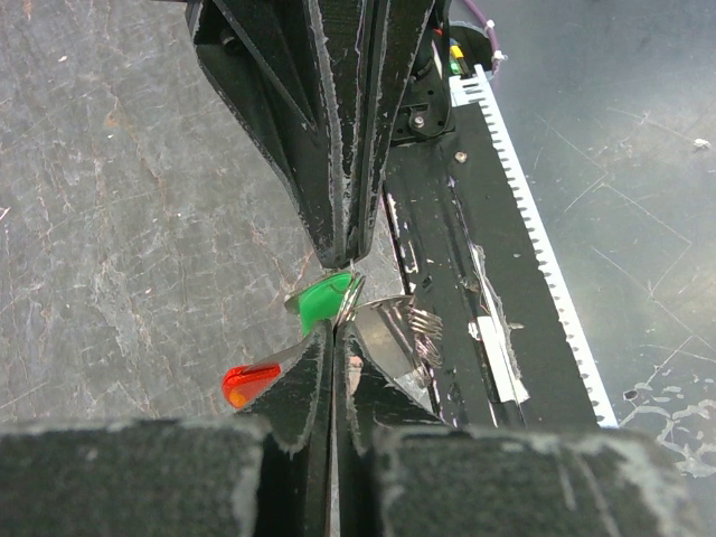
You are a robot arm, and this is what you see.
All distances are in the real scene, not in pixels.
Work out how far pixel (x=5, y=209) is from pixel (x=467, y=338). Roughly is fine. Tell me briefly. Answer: roughly 18 inches
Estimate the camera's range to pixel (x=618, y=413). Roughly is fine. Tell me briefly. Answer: Approximately 14 inches.
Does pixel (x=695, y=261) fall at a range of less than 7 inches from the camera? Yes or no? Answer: No
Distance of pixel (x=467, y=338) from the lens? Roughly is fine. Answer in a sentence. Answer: It's about 16 inches away.
